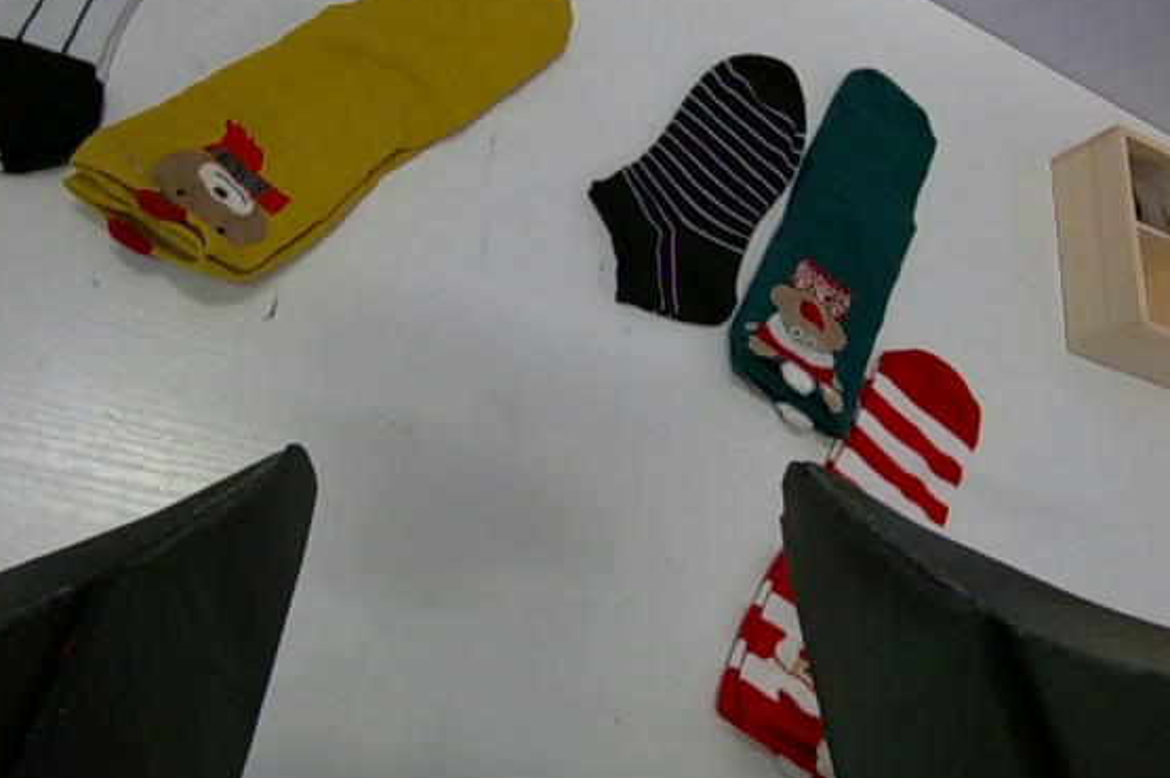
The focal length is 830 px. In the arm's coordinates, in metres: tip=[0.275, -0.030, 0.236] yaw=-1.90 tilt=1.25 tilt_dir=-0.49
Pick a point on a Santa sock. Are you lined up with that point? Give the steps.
Santa sock: pixel (901, 440)
Where the gripper would land if it went straight down: (341, 576)
Gap right in the picture ≈ 0.307 m
Gap up in the picture ≈ 0.090 m
Picture right, in the arm's axes = (cos(yaw), sin(yaw)) = (cos(-1.90), sin(-1.90)) = (-0.323, -0.946)
Picture up, in the arm's axes = (-sin(yaw), cos(yaw)) = (0.946, -0.323)
Move = gap right * picture right + gap up * picture up = 0.307 * (-0.323, -0.946) + 0.090 * (0.946, -0.323) = (-0.014, -0.319) m
New position = tip + move = (0.275, -0.030) + (-0.014, -0.319) = (0.261, -0.349) m
Distance to move = sqrt((-0.014)^2 + (-0.319)^2) = 0.319 m
Lined up (within 0.02 m)? 0.319 >= 0.02, so no
